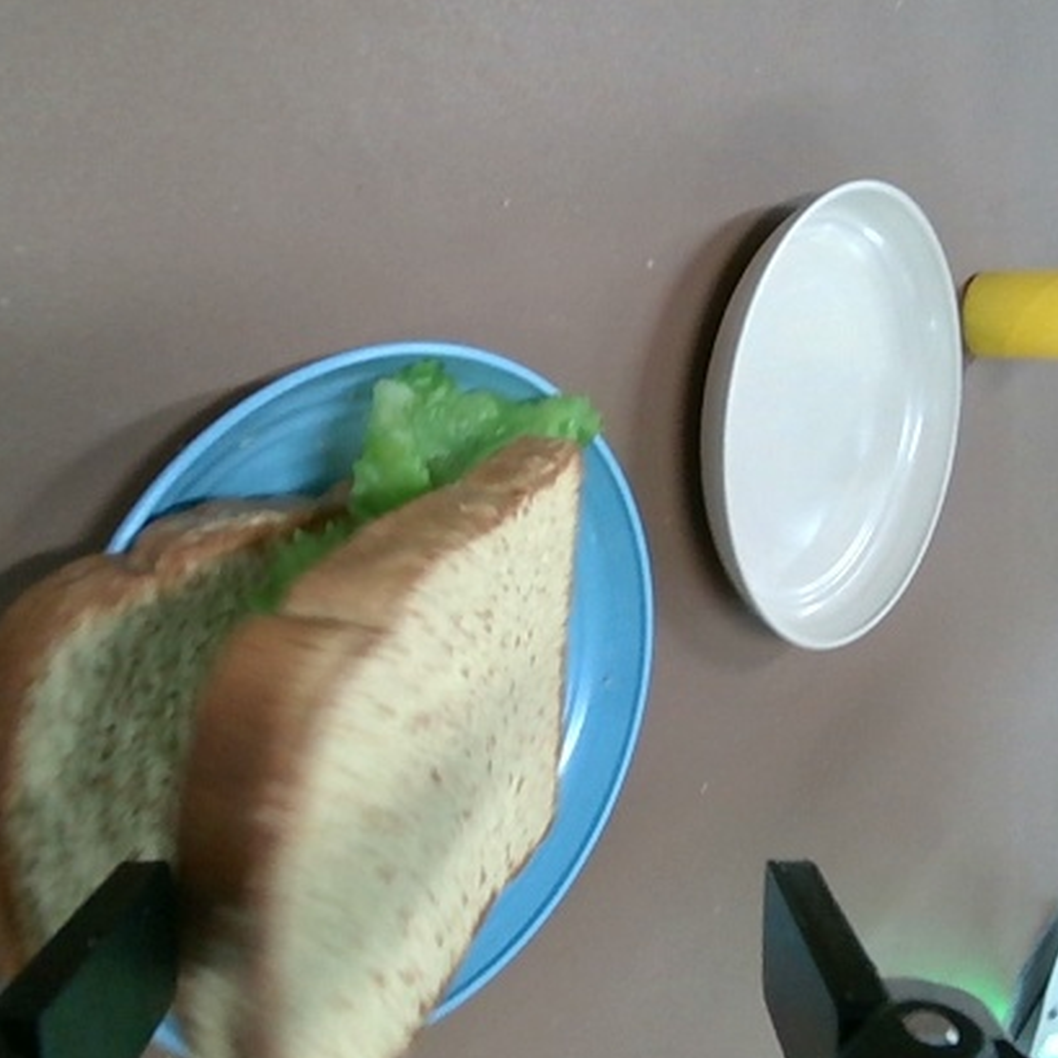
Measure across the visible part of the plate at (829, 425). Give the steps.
Real span ≈ 19.9 cm
Edges: (795, 642), (868, 182)
Apparent span = √((868 − 795)² + (642 − 182)²) = 466 px
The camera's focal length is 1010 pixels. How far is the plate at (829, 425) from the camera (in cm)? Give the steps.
Depth = focal length × real span ÷ apparent span = 1010 × 19.9 ÷ 466 = 43.1 cm
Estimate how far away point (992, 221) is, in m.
0.580
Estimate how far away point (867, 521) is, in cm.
49.9
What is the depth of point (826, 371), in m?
0.458
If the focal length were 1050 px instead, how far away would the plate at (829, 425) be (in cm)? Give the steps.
Depth = focal length × real span ÷ apparent span = 1050 × 19.9 ÷ 466 = 44.8 cm
